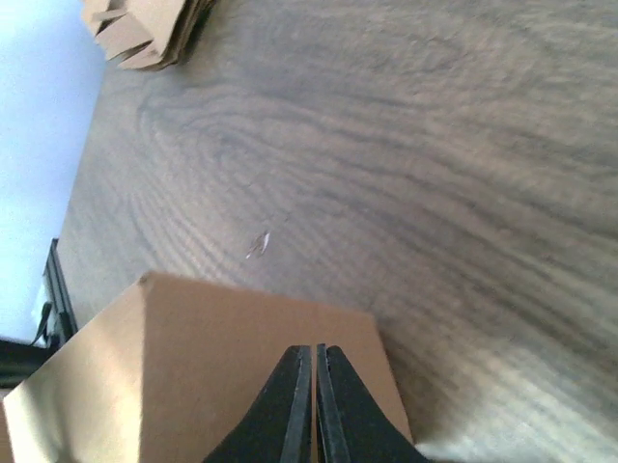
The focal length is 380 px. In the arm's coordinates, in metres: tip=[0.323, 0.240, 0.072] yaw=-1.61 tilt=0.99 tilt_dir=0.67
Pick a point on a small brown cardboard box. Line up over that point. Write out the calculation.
Small brown cardboard box: at (159, 376)
Where the gripper would land: (430, 356)
Gap right in the picture ~ -0.018 m
Gap up in the picture ~ -0.001 m
Picture right, in the arm's axes = (cos(yaw), sin(yaw)) = (cos(-1.61), sin(-1.61)) = (-0.039, -0.999)
Picture up, in the arm's axes = (-sin(yaw), cos(yaw)) = (0.999, -0.039)
Move = gap right * picture right + gap up * picture up = -0.018 * (-0.039, -0.999) + (-0.001) * (0.999, -0.039) = (0.000, 0.018) m
Target = tip + move = (0.323, 0.240) + (0.000, 0.018) = (0.323, 0.258) m
Distance to move = sqrt(0.000**2 + 0.018**2) = 0.018 m
Lined up before moving (within 0.02 m)? 0.018 < 0.02, so yes
